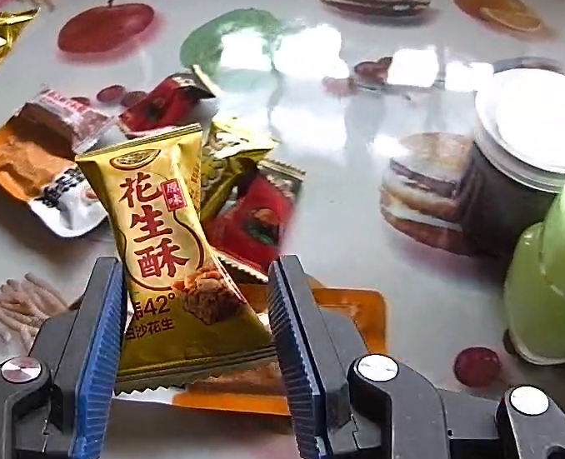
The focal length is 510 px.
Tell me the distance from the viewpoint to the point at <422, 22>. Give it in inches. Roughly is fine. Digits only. 14
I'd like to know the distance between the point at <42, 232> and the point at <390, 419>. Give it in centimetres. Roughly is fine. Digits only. 23
